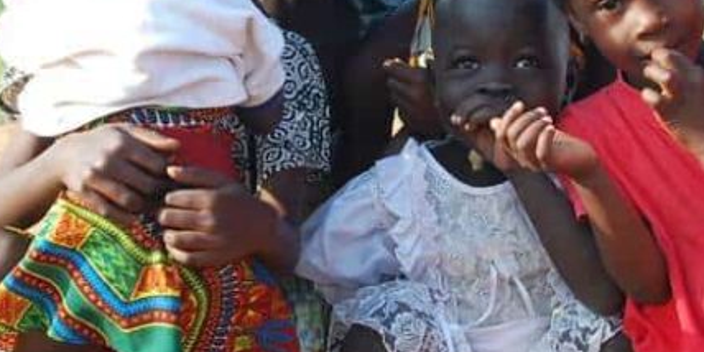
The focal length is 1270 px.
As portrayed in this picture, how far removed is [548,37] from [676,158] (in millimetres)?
384

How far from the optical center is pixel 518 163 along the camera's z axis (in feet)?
8.09

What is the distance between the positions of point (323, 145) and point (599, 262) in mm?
681

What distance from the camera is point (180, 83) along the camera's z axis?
2.40 meters

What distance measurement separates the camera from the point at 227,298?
2466mm

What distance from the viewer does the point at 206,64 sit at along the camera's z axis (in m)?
2.43

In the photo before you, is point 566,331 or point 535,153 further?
point 566,331

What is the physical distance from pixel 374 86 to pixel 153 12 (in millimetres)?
1009

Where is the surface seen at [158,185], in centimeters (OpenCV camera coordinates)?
(-36, 2, 238)

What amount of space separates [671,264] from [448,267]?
48cm

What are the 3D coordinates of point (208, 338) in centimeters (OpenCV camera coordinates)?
(-27, 31, 242)

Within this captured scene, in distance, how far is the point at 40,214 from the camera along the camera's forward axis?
8.45 feet

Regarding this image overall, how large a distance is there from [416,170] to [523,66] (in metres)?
0.32

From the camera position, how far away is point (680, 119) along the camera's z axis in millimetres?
2367

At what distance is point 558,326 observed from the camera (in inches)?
107

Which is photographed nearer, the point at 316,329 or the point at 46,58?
the point at 46,58

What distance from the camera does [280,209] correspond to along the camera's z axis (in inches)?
106

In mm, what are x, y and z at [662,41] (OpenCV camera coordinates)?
(615, -267, 2552)

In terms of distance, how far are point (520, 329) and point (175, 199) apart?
821 millimetres

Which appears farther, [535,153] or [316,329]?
[316,329]

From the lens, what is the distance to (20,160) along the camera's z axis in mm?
2599
